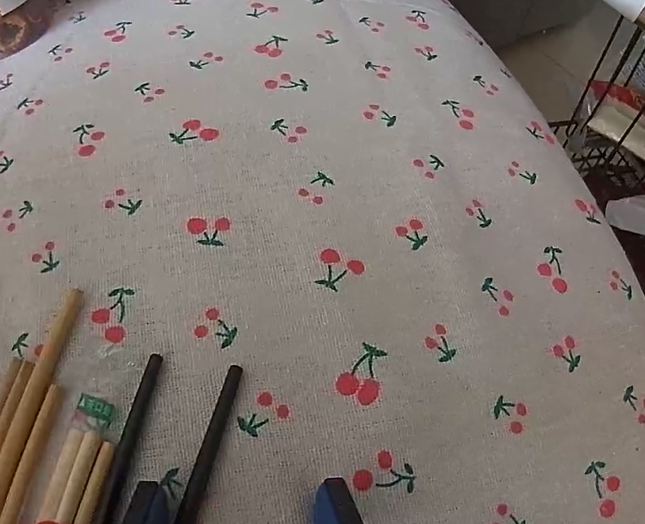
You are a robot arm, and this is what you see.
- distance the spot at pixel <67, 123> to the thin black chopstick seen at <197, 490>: 0.148 m
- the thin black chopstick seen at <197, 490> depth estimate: 0.111 m
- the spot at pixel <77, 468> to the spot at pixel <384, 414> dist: 0.085 m
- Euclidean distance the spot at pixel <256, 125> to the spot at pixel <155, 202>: 0.050 m
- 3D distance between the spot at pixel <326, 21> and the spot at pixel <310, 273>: 0.146 m
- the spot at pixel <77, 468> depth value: 0.107 m
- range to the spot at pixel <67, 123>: 0.172 m
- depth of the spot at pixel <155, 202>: 0.157 m
